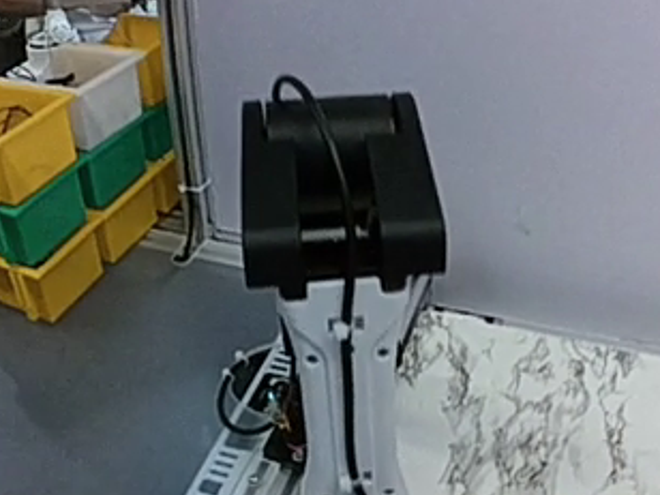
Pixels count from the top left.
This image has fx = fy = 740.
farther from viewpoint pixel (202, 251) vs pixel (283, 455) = pixel (202, 251)
